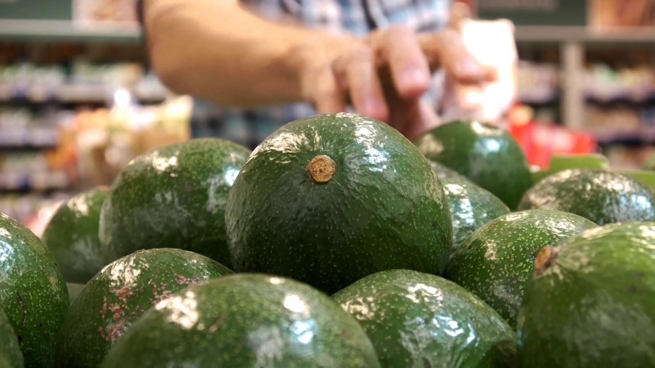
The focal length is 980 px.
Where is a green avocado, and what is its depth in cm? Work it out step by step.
Position in the image: (337, 204)
Edge pixels: (227, 204), (447, 205)
Apparent size = √((447 − 227)² + (205 − 204)²) = 220 px
True size ≈ 8.5 cm
Distance from the camera = focal length × true size ÷ apparent size = 980 × 8.5 ÷ 220 = 37.9 cm
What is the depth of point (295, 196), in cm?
37.5
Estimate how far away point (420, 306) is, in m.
0.343
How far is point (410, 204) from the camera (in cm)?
37.6
